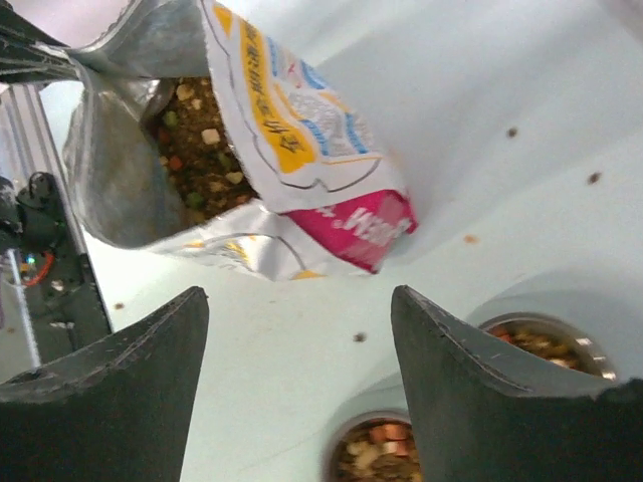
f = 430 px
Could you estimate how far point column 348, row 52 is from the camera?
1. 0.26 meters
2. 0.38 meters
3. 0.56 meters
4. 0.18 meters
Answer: 3
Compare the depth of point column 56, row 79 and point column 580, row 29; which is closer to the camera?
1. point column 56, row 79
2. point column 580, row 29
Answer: 1
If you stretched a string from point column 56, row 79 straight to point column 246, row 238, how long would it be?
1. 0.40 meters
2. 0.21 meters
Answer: 2
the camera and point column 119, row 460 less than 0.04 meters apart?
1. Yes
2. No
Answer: 2
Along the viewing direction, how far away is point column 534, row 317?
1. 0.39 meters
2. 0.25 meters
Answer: 1
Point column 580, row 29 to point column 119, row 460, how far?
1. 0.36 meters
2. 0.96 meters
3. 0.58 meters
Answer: 3
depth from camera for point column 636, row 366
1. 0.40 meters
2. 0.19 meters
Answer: 1
